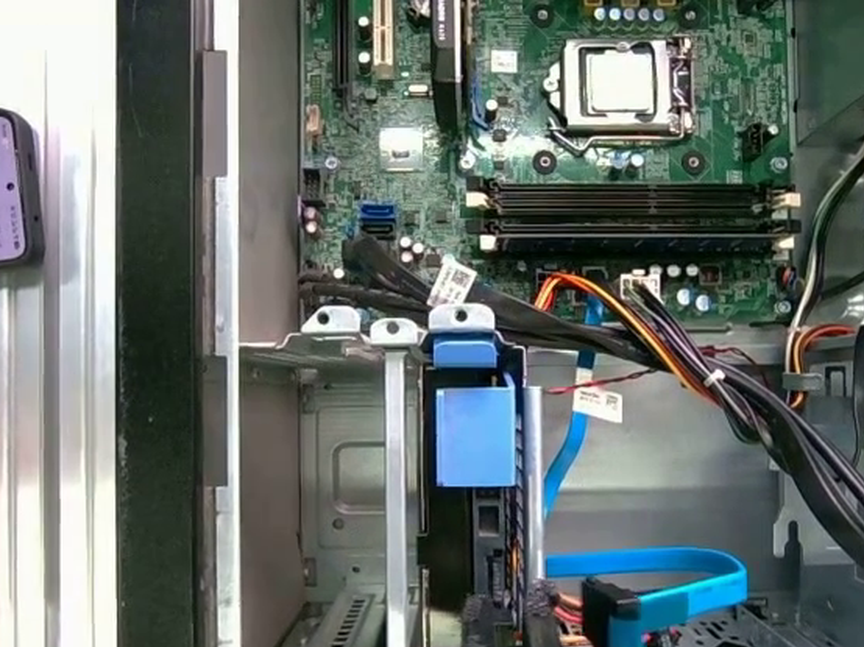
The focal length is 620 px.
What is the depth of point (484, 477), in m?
0.163
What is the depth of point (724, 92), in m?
0.308
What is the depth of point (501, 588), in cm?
16.8
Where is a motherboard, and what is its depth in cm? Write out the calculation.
Position in the image: (599, 139)
Endpoints: (303, 164), (791, 164)
Span in pixels = 791 − 303 = 488 px
Actual span ≈ 24.2 cm
Depth = focal length × actual span ÷ span in pixels = 620 × 24.2 ÷ 488 = 30.7 cm
